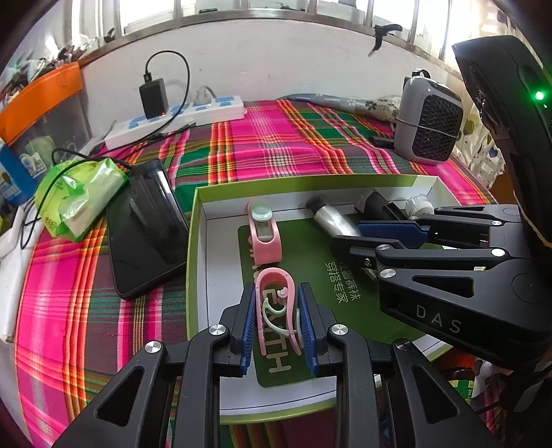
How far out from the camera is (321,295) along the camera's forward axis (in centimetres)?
13.3

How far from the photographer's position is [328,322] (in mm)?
84

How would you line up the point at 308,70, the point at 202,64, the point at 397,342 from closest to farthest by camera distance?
the point at 397,342 < the point at 202,64 < the point at 308,70

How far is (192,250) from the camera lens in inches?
4.55

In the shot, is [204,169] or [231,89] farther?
[231,89]

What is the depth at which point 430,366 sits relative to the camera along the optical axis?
0.156ft

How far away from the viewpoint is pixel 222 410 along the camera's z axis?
8.5cm

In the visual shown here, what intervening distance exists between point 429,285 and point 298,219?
4.71 inches

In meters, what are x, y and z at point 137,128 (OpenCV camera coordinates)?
(-0.225, -0.174, 0.263)

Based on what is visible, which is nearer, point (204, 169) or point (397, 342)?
point (397, 342)

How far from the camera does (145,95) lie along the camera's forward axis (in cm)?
24.1

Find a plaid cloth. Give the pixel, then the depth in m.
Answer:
[276,138], 0.267 m

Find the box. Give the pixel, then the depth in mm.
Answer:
(311, 181), 158 mm

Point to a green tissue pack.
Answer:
(76, 196)

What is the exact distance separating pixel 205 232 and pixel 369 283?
12.7cm

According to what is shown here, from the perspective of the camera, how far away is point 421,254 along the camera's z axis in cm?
7.9

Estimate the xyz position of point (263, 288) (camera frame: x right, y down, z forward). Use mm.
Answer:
(-7, 32, 122)

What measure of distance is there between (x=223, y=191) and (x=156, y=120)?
24.9 cm

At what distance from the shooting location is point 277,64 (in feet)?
1.111

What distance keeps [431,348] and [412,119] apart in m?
0.260
